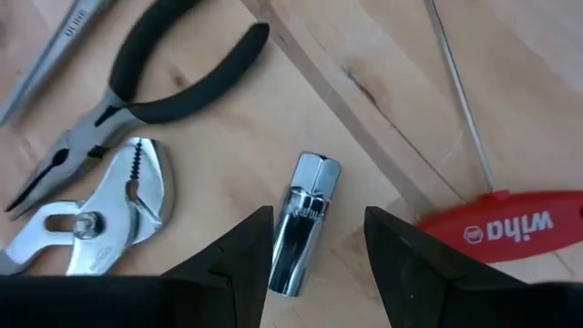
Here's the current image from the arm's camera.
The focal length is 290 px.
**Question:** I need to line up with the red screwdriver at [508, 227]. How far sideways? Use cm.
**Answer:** The off-center distance of the red screwdriver at [508, 227] from the gripper centerline is 7.3 cm right.

